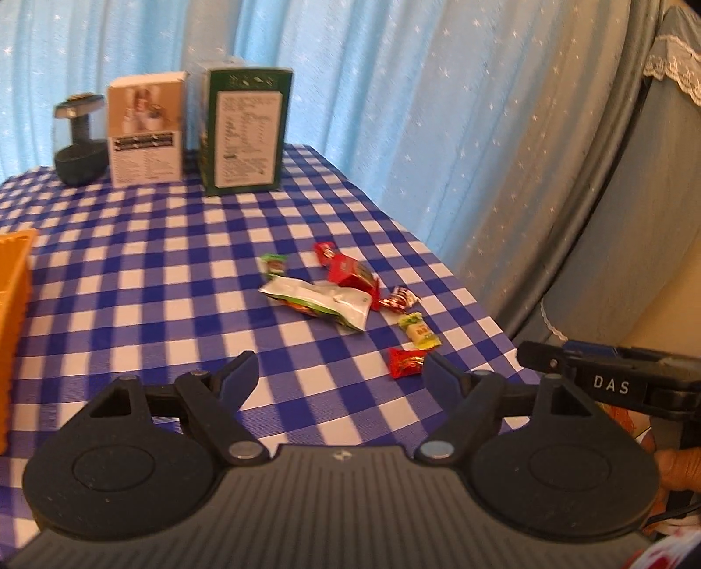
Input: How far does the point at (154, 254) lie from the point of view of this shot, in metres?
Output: 0.353m
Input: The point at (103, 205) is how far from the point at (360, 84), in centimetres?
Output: 65.9cm
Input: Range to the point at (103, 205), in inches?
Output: 16.3in
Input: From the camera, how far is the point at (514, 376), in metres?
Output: 0.313m
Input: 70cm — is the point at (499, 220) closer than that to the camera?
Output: No
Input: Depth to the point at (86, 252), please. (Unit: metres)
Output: 0.324m
